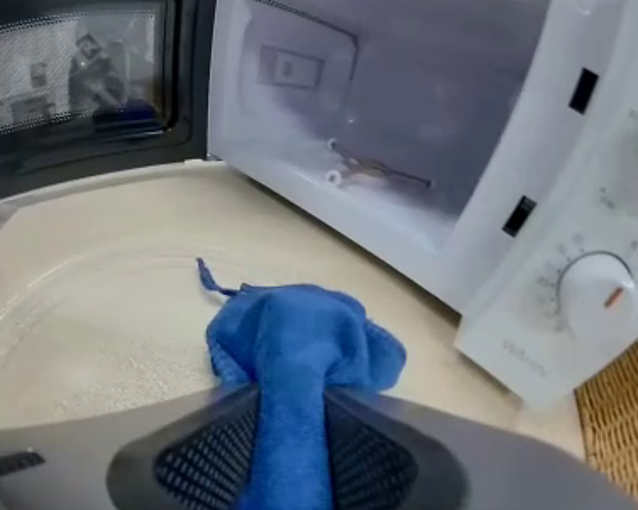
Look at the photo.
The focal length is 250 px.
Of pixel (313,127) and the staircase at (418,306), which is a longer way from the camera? Not in view.
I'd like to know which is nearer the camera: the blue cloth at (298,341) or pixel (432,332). blue cloth at (298,341)
